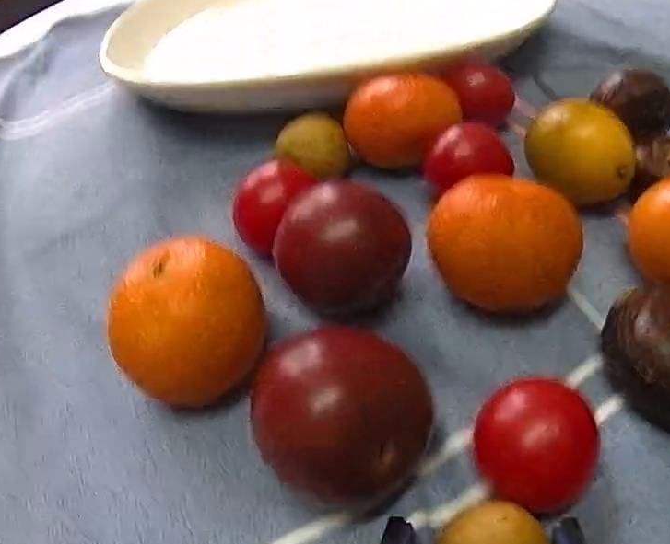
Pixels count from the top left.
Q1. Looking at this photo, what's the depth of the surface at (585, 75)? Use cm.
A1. 25.9 cm

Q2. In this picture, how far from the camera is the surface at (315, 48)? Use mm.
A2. 298 mm

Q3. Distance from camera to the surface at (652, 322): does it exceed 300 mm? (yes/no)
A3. No

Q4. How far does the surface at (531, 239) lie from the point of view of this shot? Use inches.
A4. 5.6 in

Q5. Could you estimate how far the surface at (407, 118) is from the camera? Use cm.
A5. 19.7 cm

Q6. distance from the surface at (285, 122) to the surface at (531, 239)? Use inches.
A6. 5.7 in

